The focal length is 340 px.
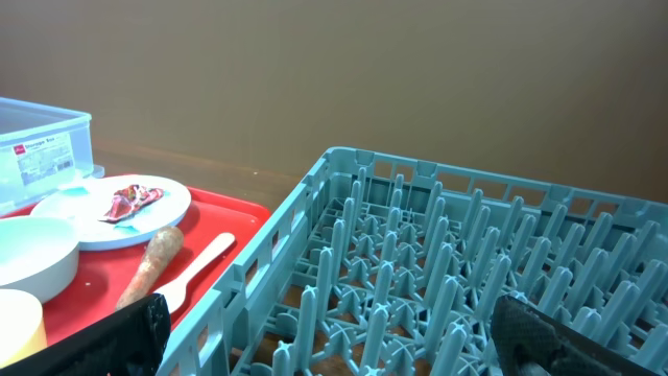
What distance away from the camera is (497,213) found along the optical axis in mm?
503

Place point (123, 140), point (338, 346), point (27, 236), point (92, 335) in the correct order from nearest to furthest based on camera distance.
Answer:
1. point (92, 335)
2. point (338, 346)
3. point (27, 236)
4. point (123, 140)

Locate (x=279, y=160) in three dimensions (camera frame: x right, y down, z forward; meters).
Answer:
(-0.101, -0.052, 0.664)

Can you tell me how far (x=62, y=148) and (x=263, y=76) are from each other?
33.1 centimetres

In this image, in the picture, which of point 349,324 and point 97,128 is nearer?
point 349,324

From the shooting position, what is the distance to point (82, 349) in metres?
0.06

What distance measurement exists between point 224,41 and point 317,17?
0.577 feet

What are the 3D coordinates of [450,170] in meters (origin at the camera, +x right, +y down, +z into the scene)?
(0.178, -0.024, 0.504)

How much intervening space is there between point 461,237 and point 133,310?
46.7cm

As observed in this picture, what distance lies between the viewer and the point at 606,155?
53.4 centimetres

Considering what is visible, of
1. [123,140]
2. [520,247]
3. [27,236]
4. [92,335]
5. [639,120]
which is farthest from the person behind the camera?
[123,140]

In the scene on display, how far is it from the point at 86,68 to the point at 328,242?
64.1 cm

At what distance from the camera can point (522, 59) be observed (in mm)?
512

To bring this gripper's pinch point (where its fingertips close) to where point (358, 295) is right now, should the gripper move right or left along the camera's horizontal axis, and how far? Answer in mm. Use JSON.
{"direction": "right", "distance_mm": 30}

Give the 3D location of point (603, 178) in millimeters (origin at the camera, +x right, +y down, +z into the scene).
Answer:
(446, -15, 546)

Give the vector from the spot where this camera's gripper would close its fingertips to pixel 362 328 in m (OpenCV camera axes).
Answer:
(0.030, 0.097, 0.221)

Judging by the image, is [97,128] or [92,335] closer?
[92,335]

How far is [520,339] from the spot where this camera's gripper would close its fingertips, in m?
0.05

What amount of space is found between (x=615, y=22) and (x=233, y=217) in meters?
0.61

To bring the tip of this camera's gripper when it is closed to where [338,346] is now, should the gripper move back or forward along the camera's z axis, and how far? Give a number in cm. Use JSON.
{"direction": "forward", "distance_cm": 20.4}

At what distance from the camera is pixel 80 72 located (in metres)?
0.69

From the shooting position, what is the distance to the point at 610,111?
51.1 cm

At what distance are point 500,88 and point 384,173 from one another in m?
0.23

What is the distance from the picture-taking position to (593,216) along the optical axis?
1.576 ft

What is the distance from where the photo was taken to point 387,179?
53.0 centimetres

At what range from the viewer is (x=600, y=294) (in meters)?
0.37

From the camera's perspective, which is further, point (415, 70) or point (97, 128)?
point (97, 128)
